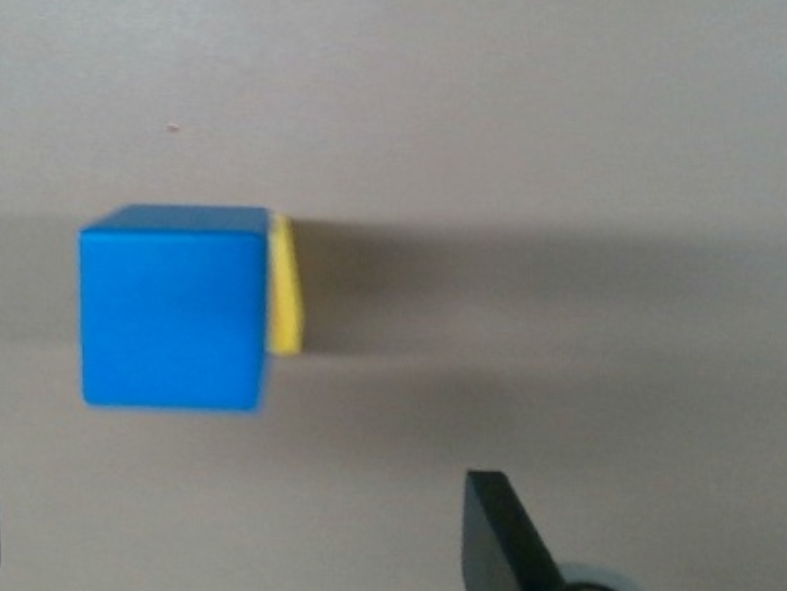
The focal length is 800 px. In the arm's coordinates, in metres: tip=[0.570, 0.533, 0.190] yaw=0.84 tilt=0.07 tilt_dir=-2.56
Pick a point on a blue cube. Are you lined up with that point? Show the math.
Blue cube: pixel (174, 307)
Spot straight below the gripper: (287, 314)
Error right in the picture ≈ -0.021 m
Error up in the picture ≈ 0.029 m
Picture right, in the arm's axes = (cos(yaw), sin(yaw)) = (cos(0.84), sin(0.84)) = (0.667, 0.745)
Picture up, in the arm's axes = (-sin(yaw), cos(yaw)) = (-0.745, 0.667)
Move = error right × picture right + error up × picture up = -0.021 × (0.667, 0.745) + 0.029 × (-0.745, 0.667) = (-0.036, 0.004) m
Goal = tip + move = (0.570, 0.533) + (-0.036, 0.004) = (0.534, 0.537) m
Distance to move = √((-0.036)² + 0.004²) = 0.036 m
Lined up (within 0.02 m)? 0.036 ≥ 0.02, so no
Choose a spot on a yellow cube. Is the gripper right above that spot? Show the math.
Yellow cube: pixel (285, 287)
Spot straight below the gripper: (287, 314)
Error right in the picture ≈ -0.001 m
Error up in the picture ≈ 0.011 m
Picture right, in the arm's axes = (cos(yaw), sin(yaw)) = (cos(0.84), sin(0.84)) = (0.667, 0.745)
Picture up, in the arm's axes = (-sin(yaw), cos(yaw)) = (-0.745, 0.667)
Move = error right × picture right + error up × picture up = -0.001 × (0.667, 0.745) + 0.011 × (-0.745, 0.667) = (-0.009, 0.007) m
Goal = tip + move = (0.570, 0.533) + (-0.009, 0.007) = (0.561, 0.540) m
Distance to move = √((-0.009)² + 0.007²) = 0.011 m
Lined up (within 0.02 m)? 0.011 < 0.02, so yes
